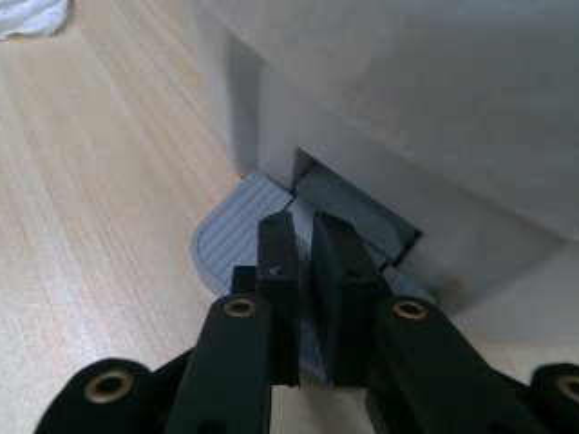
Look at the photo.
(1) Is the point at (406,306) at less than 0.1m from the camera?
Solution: Yes.
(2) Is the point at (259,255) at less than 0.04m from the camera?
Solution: No.
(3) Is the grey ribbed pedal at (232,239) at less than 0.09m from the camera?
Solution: No.
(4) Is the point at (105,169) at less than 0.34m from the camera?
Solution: Yes.
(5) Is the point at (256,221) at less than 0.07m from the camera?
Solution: No.
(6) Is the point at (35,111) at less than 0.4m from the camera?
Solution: Yes.
